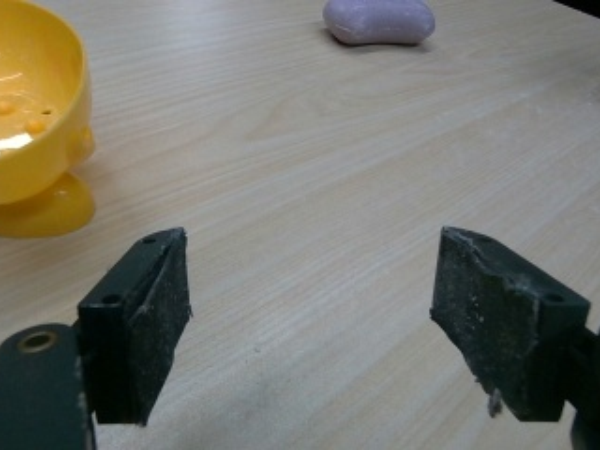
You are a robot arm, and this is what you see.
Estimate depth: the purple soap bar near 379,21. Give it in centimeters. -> Looks like 32.9cm.
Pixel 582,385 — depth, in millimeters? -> Estimated at 66mm.
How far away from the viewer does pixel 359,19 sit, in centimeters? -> It's roughly 32.3cm from the lens.
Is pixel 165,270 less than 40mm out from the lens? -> no
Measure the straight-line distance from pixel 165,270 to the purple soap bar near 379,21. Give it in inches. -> 12.4in or so.
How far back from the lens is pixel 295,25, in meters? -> Roughly 0.356m.
